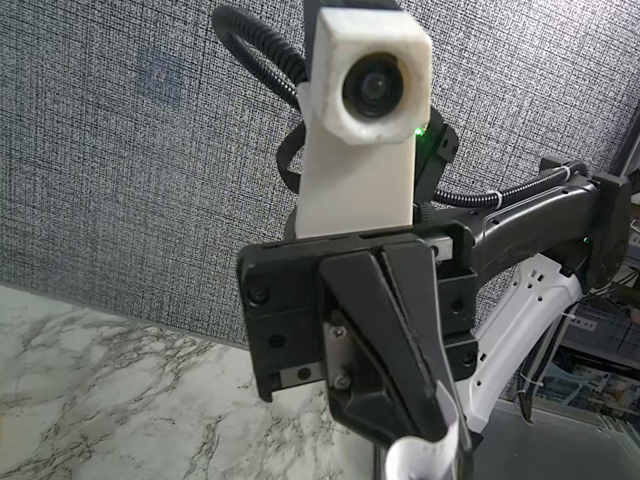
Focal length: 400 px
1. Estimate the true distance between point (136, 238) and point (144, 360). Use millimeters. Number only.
213
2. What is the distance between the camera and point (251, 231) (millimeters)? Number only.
717
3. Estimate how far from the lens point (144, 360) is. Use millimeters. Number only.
611
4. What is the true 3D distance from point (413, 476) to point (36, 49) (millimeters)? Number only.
792
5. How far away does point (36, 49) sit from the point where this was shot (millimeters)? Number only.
685
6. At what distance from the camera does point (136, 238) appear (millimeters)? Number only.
743
